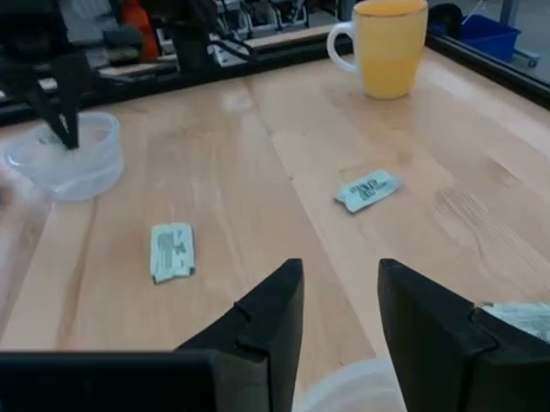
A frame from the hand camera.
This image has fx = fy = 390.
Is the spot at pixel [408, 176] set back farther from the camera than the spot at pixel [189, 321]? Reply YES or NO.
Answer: YES
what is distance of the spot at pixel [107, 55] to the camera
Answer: roughly 373 millimeters
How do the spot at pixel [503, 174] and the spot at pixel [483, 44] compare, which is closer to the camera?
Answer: the spot at pixel [503, 174]
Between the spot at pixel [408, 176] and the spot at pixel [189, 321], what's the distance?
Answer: roughly 223 millimeters
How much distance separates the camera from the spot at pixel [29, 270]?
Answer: roughly 320 millimeters
